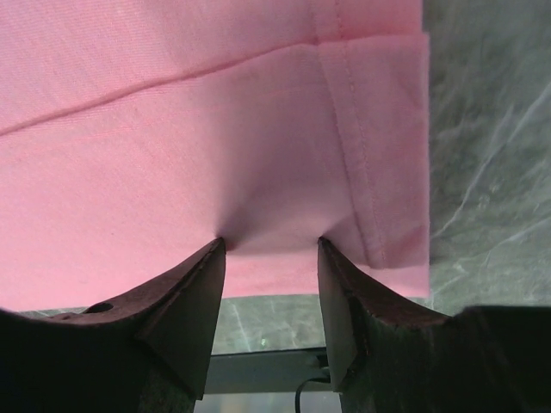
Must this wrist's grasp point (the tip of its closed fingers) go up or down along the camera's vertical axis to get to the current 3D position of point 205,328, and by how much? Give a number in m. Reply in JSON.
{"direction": "down", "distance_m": 0.023}

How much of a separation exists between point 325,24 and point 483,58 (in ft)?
0.132

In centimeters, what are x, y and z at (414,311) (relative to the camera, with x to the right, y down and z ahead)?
(2.9, 2.3, 7.3)

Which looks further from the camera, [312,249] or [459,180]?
[312,249]

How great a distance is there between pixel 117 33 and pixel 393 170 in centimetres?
9.0

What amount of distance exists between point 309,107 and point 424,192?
0.176 ft

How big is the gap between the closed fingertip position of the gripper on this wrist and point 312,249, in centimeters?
1.9

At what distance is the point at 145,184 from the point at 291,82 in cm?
6.9

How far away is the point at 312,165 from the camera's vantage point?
4.48 inches

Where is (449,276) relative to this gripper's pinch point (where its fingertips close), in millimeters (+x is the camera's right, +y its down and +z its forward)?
(87, 16, 15)

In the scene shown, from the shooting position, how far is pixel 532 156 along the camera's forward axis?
0.105 metres

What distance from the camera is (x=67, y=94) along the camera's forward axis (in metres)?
0.100

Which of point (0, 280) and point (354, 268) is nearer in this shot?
point (354, 268)

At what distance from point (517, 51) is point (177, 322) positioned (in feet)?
0.352

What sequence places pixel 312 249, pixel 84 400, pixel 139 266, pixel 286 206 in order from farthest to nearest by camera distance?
pixel 139 266, pixel 312 249, pixel 286 206, pixel 84 400

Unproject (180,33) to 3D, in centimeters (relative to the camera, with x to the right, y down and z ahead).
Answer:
(-2.5, -4.3, 8.4)

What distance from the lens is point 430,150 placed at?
0.348 feet

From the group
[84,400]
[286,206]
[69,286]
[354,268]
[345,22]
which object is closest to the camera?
[84,400]

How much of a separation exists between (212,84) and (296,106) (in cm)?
2.4

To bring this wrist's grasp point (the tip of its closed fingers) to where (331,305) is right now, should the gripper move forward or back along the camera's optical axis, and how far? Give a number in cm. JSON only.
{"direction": "back", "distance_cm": 4.3}

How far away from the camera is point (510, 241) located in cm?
13.9

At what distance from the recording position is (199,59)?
0.089 metres

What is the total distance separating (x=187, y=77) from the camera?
0.093 m

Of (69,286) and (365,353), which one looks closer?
(365,353)

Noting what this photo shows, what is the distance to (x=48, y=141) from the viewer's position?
4.52 inches

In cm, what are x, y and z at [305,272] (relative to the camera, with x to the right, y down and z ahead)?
(1.1, 3.3, 16.6)

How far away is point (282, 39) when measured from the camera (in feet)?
0.273
